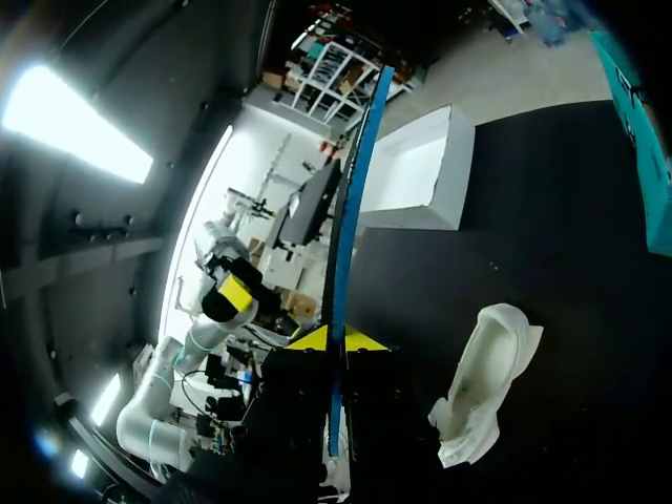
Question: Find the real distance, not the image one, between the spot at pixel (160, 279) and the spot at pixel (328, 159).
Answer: about 4.71 m

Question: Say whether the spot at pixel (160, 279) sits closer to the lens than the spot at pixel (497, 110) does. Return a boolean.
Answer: false

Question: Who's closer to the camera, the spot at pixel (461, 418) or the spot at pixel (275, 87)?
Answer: the spot at pixel (461, 418)

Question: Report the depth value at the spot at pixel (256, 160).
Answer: about 4.24 m

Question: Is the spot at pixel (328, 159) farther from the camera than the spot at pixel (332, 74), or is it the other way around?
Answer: the spot at pixel (328, 159)

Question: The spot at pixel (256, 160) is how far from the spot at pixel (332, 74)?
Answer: about 2.38 m

